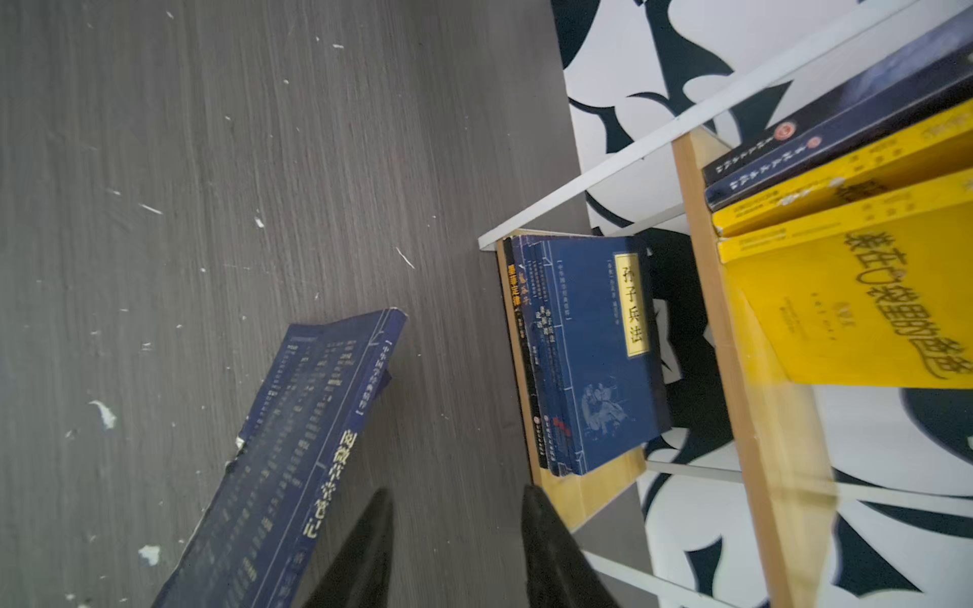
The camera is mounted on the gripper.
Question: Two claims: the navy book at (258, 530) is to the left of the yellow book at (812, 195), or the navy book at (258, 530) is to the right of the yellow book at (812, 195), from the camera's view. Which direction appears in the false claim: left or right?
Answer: right

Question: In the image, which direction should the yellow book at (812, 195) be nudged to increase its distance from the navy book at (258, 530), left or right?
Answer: right

